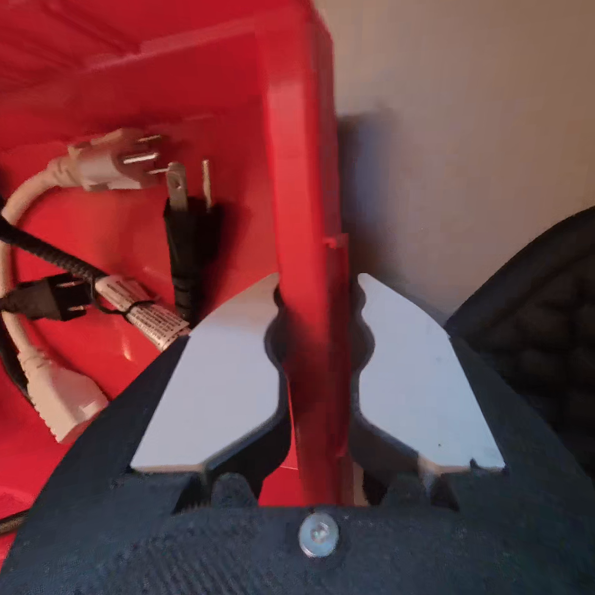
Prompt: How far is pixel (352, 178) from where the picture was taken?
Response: Around 0.145 metres

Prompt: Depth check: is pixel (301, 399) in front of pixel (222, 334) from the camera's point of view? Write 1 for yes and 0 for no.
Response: 0

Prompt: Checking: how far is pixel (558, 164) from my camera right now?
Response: Around 0.117 metres

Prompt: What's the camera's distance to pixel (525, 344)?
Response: Around 0.119 metres

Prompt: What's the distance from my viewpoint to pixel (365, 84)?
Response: Around 0.134 metres

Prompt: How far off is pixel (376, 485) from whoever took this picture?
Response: Around 0.159 metres

